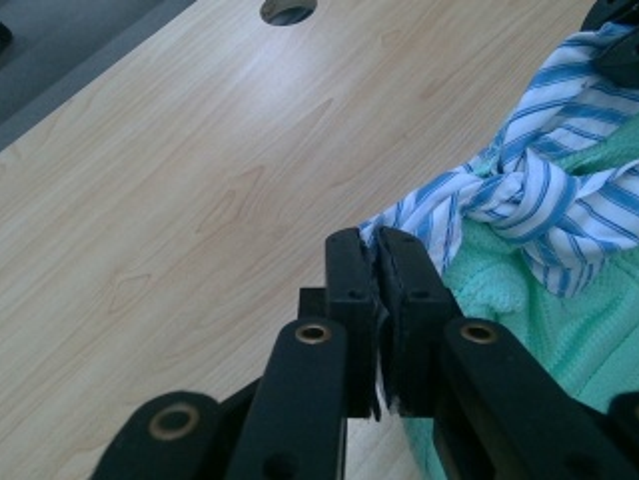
Depth reading at the spot at (x=534, y=193)?
96 mm

What is the range offset of the spot at (x=638, y=153) behind the knot located at (x=540, y=197)?
30 mm

Tell me how far into the scene the spot at (x=272, y=291) sits, measured from the camera.
246 mm

Quick one: depth of the spot at (x=172, y=113)?
327 mm

